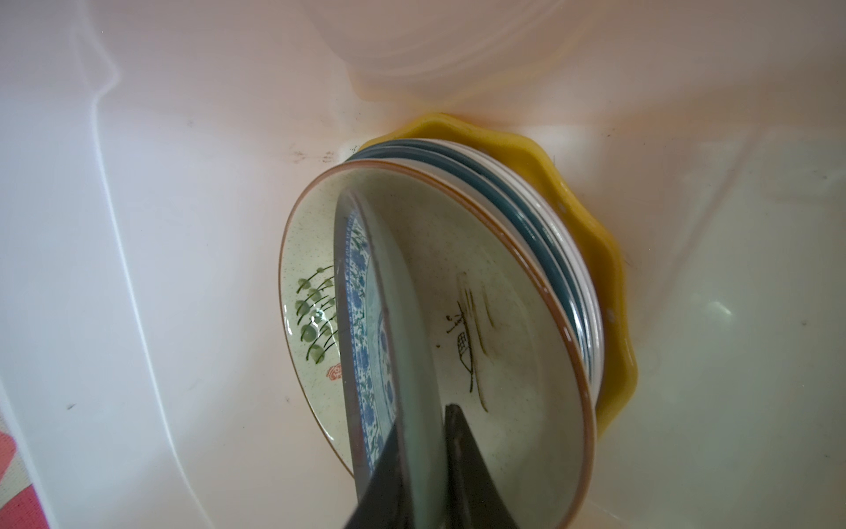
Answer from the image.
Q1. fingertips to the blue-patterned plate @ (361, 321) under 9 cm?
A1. Yes.

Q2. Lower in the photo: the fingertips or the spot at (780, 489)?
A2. The spot at (780, 489).

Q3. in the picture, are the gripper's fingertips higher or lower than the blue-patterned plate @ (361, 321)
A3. Lower.

